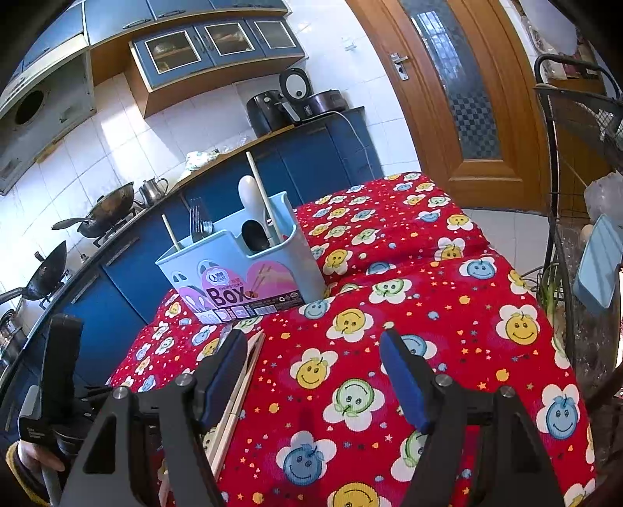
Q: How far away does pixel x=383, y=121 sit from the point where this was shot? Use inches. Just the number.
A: 49.9
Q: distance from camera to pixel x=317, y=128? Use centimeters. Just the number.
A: 109.2
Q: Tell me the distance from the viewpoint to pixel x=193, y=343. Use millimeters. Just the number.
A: 274
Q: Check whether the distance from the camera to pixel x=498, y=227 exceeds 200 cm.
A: No.
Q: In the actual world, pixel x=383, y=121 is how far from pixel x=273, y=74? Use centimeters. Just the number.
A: 90.8
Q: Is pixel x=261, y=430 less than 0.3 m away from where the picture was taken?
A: Yes.
